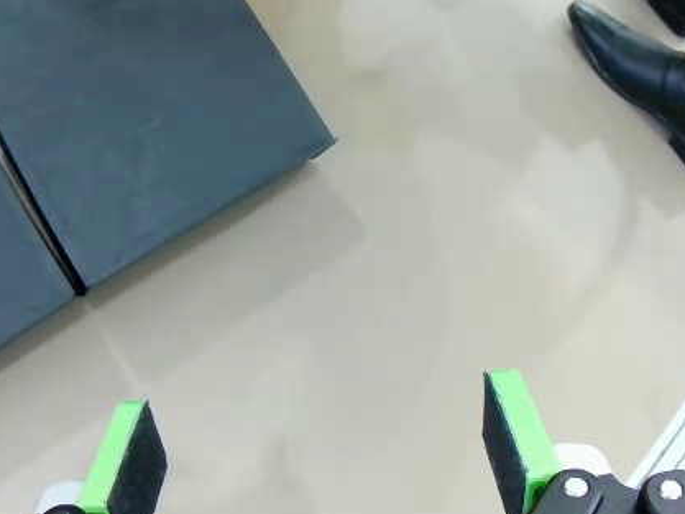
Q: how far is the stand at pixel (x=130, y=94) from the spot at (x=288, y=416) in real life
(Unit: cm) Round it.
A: Around 26 centimeters.
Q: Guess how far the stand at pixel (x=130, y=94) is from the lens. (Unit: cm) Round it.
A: The depth is 39 centimeters.
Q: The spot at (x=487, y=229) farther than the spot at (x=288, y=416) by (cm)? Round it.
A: Approximately 10 centimeters.
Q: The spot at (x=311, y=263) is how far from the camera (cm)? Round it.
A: The spot at (x=311, y=263) sits about 47 centimeters away.
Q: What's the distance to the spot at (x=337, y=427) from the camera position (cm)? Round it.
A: About 43 centimeters.
